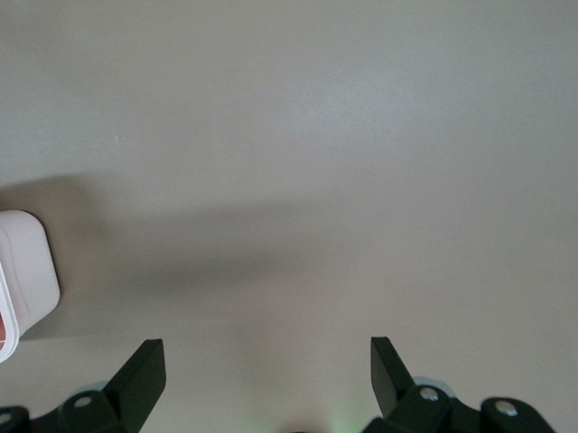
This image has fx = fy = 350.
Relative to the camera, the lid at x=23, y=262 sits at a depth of 53.9 centimetres.
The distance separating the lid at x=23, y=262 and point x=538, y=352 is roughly 88.6 centimetres.
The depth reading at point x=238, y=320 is 63.8 centimetres.
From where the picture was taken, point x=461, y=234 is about 59.0 centimetres away.
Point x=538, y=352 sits 62.5 centimetres from the camera.
